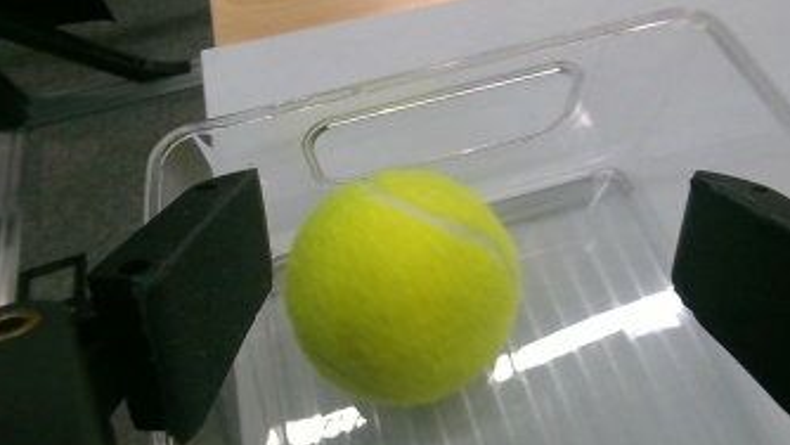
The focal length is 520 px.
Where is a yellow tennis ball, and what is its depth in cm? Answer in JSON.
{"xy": [403, 285], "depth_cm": 12.2}
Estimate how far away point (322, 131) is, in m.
0.14
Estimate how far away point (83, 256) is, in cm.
94.9
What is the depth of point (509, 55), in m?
0.14
